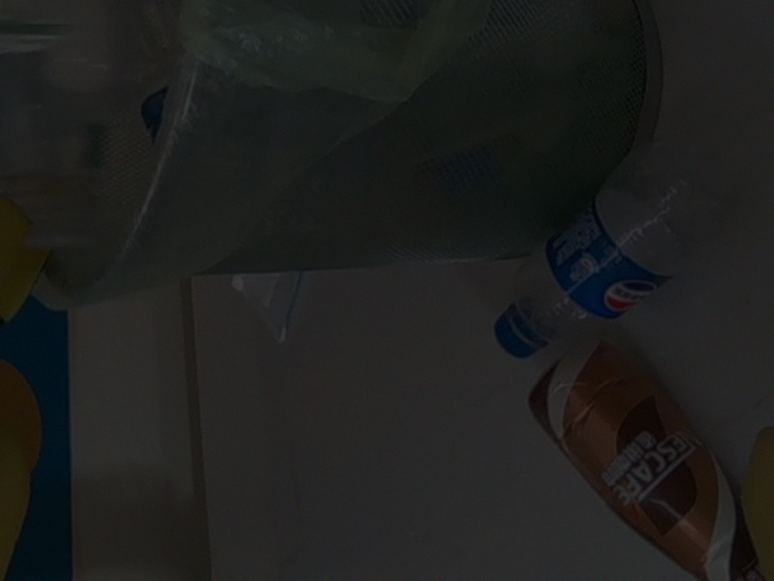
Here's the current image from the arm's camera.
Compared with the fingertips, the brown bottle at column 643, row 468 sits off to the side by 4.8 inches to the right.
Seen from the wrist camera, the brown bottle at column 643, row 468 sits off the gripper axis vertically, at 7.7 inches down.
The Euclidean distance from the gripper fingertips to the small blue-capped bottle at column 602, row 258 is 11.6 inches.
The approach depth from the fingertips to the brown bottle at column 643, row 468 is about 7.1 inches.
